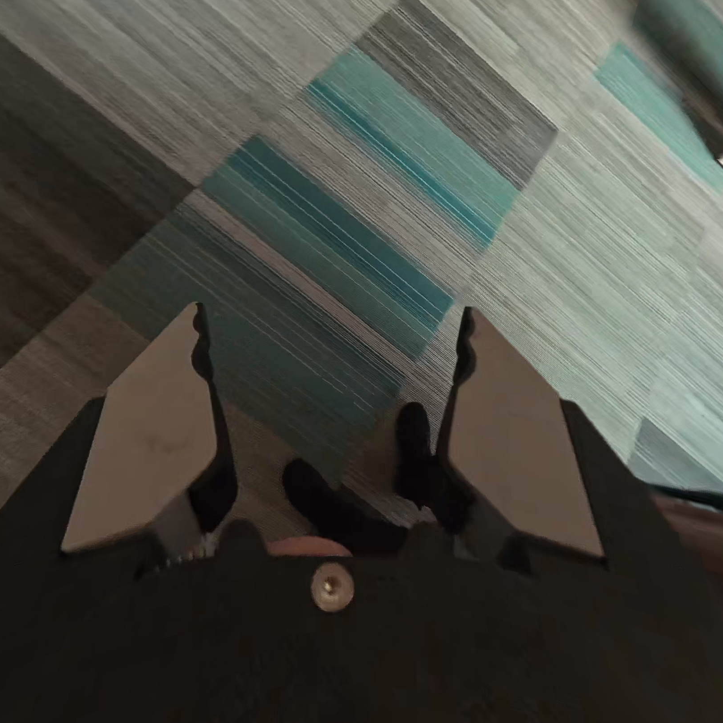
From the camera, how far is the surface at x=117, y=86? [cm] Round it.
103 cm
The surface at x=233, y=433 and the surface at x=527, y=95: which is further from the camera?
the surface at x=527, y=95
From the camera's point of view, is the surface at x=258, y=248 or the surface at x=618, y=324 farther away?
the surface at x=618, y=324
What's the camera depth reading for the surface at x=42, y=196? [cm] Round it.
92 cm
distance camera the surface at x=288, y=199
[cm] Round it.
118 cm
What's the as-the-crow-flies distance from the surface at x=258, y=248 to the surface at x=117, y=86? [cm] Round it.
68 cm
